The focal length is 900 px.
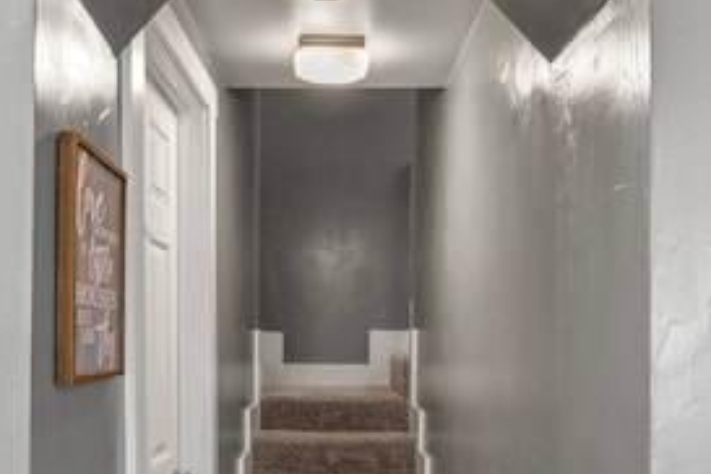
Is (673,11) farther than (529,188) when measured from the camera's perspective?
No

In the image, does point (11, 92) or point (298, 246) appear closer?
point (11, 92)

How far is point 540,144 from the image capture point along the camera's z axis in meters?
1.85

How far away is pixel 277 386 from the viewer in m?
4.98

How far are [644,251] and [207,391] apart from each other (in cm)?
194

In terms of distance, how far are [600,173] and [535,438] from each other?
2.17ft

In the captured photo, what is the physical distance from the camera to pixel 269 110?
5127 mm

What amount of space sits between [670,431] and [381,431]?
3.22 meters

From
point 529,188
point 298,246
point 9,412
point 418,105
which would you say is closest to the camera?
point 9,412

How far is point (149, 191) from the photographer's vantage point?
94.5 inches

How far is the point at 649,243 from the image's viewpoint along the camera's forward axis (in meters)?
1.18

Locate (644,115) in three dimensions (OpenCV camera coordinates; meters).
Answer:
(0.38, -0.16, 1.21)

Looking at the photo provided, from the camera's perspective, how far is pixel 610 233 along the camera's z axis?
1.35m

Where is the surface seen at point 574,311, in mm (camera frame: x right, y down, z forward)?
(373, 130, 1543)

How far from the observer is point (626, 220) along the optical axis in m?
1.28

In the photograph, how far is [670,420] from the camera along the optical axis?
115 cm

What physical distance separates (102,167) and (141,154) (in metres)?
0.62

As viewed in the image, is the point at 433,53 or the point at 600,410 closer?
the point at 600,410

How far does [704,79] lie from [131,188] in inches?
48.1

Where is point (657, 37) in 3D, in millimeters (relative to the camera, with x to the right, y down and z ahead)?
(390, -255, 1199)

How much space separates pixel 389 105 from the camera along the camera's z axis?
200 inches

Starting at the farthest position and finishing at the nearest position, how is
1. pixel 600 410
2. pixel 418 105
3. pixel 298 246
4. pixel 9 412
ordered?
pixel 298 246, pixel 418 105, pixel 600 410, pixel 9 412

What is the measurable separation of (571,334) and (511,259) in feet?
1.90
